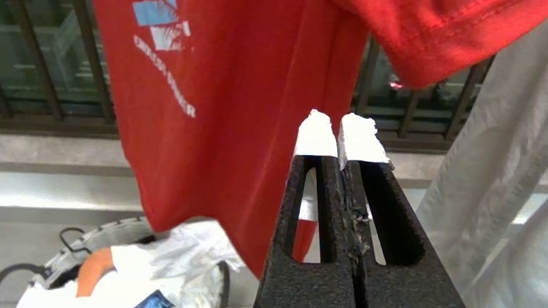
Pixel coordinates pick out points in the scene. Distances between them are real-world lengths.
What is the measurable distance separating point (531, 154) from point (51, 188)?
1240 mm

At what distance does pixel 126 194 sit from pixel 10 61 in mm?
458

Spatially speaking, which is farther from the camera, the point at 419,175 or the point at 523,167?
the point at 419,175

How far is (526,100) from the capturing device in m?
0.49

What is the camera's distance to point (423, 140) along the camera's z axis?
1189 mm

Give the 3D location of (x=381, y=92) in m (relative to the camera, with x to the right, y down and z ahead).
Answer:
(0.289, -0.166, 1.162)

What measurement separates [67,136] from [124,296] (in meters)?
0.58

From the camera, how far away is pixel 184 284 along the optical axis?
83.7 cm

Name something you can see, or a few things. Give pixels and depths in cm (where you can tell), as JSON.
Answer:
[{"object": "basket", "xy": [65, 251]}, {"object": "white tee", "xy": [132, 300], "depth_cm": 82.9}]

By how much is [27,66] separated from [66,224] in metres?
0.48

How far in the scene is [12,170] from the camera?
3.934 ft

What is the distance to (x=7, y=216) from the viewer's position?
4.455ft

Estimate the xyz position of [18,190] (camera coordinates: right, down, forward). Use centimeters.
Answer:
(-73.4, 10.5, 130.7)

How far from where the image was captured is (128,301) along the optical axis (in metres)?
0.83

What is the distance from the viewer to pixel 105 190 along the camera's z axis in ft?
4.30

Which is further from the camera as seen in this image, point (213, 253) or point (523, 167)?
point (213, 253)

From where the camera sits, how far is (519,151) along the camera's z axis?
0.49 m
